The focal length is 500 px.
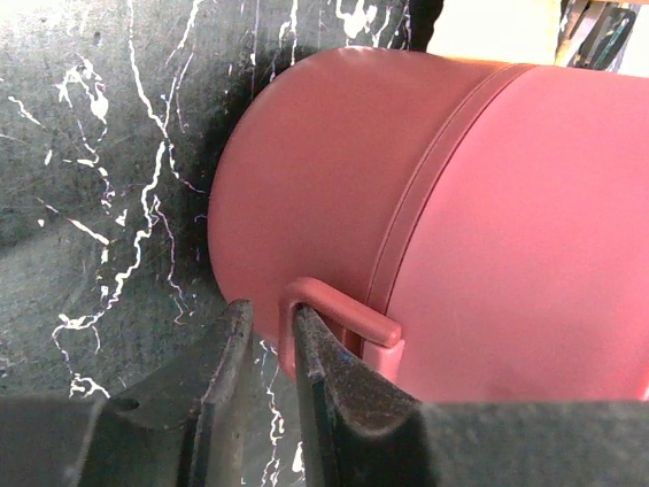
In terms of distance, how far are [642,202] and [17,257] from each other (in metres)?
0.176

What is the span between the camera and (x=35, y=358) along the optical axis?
0.171 meters

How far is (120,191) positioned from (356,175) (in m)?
0.088

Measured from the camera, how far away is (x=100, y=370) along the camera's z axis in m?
0.196

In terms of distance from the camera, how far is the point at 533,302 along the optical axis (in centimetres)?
11.9

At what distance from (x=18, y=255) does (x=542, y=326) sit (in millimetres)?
156

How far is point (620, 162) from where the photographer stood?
122mm

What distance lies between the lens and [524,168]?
130 mm

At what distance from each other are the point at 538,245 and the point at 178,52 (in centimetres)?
13.4

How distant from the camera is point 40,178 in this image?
0.152 m

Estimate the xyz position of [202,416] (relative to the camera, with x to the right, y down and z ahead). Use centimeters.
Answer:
(-1.7, 2.3, 6.6)

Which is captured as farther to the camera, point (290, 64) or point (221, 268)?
point (290, 64)

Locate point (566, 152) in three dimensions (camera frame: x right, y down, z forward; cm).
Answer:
(5.9, -2.2, 12.8)

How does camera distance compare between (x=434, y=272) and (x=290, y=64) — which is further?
(x=290, y=64)

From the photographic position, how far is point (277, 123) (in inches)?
6.88

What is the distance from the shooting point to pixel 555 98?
0.455ft
